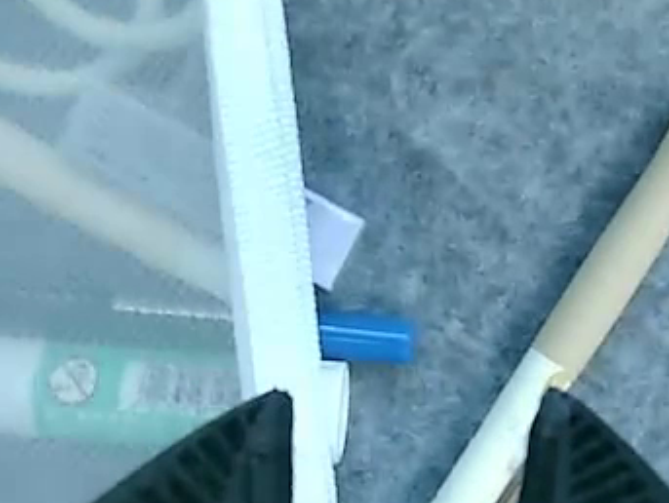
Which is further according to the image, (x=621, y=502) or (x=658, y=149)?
(x=658, y=149)

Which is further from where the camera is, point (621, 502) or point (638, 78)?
point (638, 78)

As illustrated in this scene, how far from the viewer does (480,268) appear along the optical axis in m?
0.181

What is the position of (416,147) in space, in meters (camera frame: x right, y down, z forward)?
(0.017, -0.022, 0.181)

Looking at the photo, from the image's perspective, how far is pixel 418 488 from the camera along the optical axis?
0.185 metres

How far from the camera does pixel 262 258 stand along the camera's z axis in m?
0.136

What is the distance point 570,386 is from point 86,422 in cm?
10.0

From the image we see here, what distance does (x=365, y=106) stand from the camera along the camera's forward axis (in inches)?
7.13

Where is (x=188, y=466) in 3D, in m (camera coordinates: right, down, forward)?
(-0.018, 0.027, 0.110)

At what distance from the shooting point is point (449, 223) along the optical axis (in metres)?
0.181

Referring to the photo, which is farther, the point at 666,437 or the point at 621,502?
the point at 666,437

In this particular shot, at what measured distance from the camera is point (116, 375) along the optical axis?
182mm

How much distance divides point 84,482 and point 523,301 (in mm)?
98

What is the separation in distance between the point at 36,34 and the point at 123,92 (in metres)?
0.022

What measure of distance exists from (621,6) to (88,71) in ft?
0.357

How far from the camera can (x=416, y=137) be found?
181 millimetres

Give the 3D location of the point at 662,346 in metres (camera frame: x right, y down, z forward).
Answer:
(0.067, 0.019, 0.179)

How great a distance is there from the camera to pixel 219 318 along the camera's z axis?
179mm

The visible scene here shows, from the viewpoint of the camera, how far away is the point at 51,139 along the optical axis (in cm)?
18.4

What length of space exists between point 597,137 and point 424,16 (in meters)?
0.043

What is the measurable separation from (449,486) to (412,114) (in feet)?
0.251
